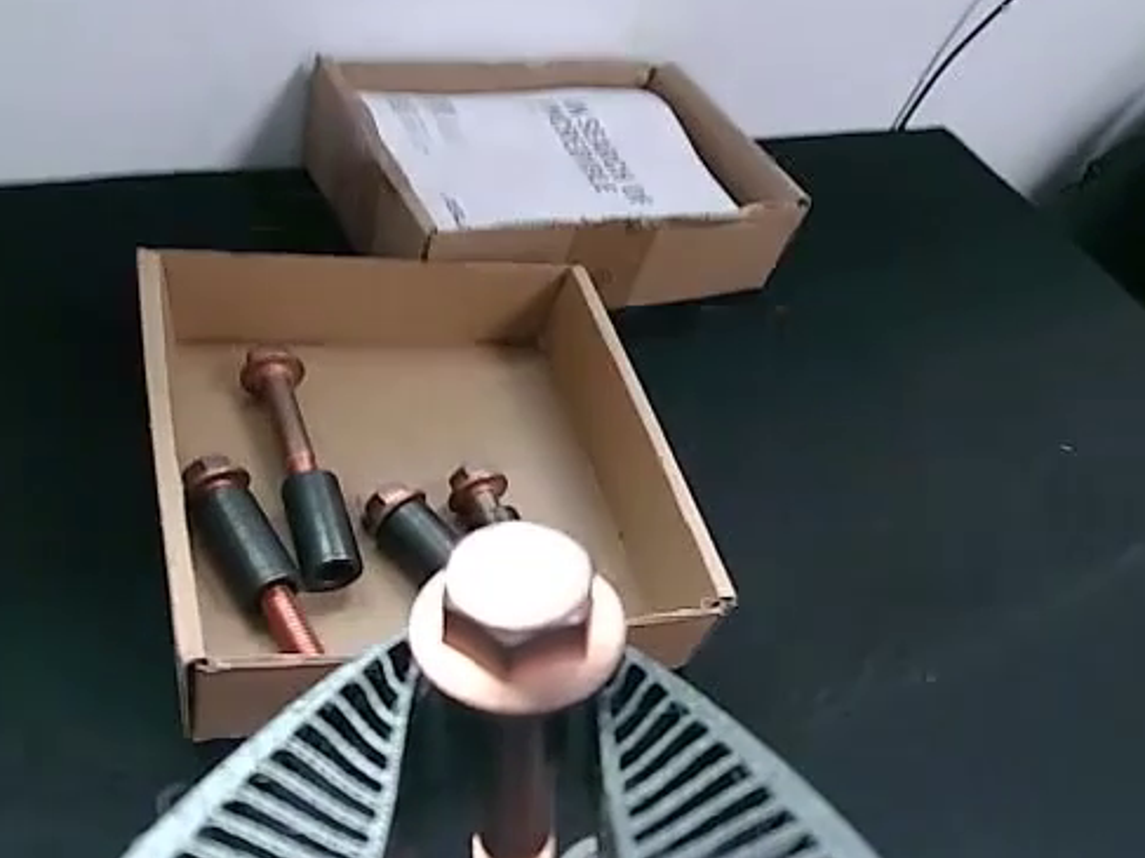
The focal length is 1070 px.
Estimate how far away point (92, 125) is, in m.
0.404
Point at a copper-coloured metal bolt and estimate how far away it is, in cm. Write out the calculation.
Pixel: (476, 492)
Edge pixels: (451, 501), (506, 489)
Size in pixels = sqrt((506 - 451)^2 + (501 - 489)^2) = 56 px
Real size: about 1.9 cm
Distance = focal length * real size / size in pixels = 1070 * 1.9 / 56 = 36.3 cm
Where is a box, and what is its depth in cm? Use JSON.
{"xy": [643, 259], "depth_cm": 44.7}
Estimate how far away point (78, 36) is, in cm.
38.1
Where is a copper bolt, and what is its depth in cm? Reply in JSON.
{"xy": [273, 370], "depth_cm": 35.8}
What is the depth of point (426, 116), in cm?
43.4
